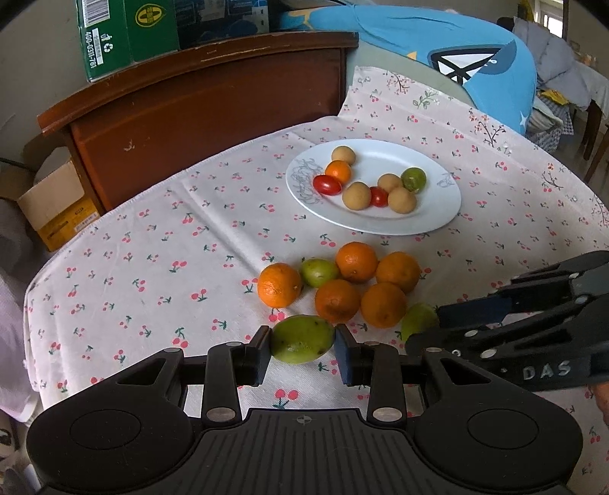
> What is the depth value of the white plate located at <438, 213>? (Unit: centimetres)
Roughly 27.1 centimetres
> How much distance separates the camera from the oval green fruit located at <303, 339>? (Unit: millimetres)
Roughly 143 millimetres
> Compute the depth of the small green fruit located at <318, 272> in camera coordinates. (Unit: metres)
Roughly 0.214 metres
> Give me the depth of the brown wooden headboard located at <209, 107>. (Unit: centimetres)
Roughly 32.6 centimetres
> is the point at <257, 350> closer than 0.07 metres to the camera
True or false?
False
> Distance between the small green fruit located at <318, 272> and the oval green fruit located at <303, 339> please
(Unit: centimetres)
Roughly 7.9 centimetres
